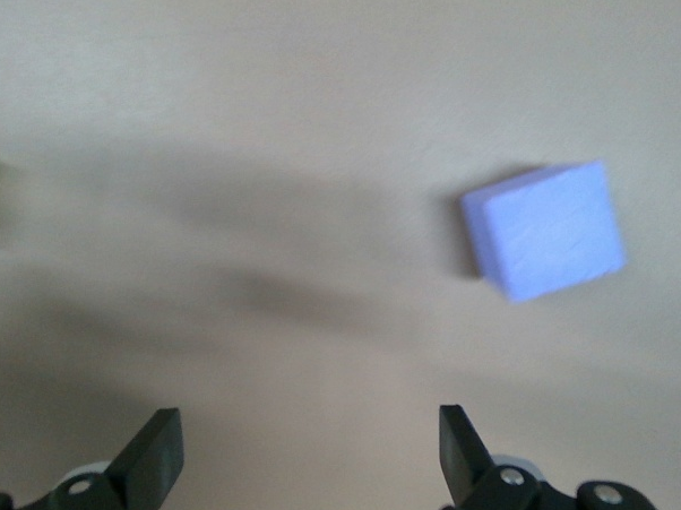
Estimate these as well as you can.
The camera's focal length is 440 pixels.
closest to cam between pixel (411,273) and the purple block? Write 'null' for anything that's not in the picture. Pretty sure it's the purple block.
